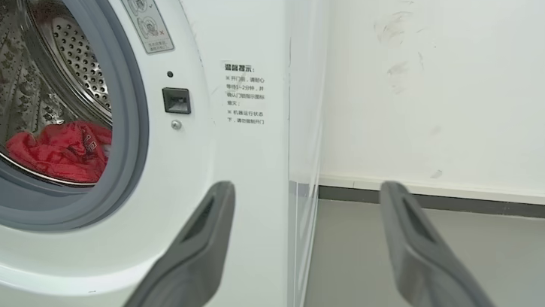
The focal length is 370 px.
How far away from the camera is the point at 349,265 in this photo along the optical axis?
804 millimetres

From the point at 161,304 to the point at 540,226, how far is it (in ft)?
3.57

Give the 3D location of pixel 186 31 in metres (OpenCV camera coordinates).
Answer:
(-0.066, -0.095, 0.298)

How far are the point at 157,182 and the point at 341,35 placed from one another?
618mm

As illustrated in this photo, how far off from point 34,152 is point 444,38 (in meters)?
0.80

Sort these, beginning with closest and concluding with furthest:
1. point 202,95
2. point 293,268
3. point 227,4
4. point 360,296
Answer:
point 227,4, point 202,95, point 293,268, point 360,296

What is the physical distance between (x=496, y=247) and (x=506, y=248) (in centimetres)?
2.2

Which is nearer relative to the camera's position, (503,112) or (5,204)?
(5,204)

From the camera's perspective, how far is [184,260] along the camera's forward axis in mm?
82

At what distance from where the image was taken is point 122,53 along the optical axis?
12.55 inches

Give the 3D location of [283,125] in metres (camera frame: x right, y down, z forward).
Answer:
(0.009, -0.023, 0.298)

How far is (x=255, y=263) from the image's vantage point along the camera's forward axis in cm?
37.3

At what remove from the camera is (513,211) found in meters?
0.92

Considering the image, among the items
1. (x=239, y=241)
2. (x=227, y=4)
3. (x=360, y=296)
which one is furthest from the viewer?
(x=360, y=296)

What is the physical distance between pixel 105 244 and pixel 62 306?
0.392 feet

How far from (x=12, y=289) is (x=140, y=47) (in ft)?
1.22

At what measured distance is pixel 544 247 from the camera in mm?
818

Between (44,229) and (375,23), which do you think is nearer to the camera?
(44,229)

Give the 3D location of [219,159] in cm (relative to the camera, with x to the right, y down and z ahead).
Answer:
(-4.5, 0.5, 32.3)

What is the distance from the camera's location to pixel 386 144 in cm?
92.9

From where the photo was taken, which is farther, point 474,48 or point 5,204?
point 474,48

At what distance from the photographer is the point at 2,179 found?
49.3 cm

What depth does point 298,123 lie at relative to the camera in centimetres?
34.1
